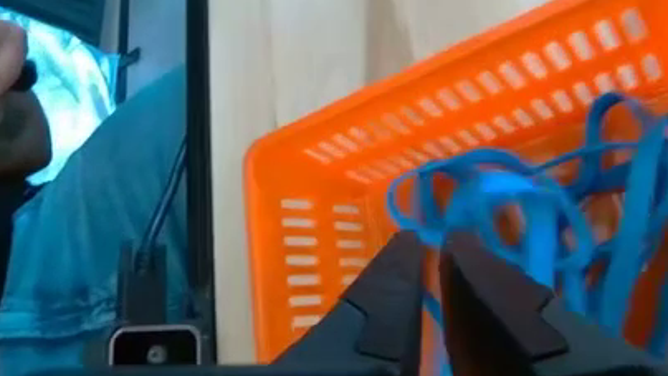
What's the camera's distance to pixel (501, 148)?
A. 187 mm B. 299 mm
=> A
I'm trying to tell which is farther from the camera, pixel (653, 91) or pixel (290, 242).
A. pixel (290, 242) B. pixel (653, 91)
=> A
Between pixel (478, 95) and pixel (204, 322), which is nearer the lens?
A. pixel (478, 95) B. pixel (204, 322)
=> A
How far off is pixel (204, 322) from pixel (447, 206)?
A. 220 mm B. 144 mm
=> B
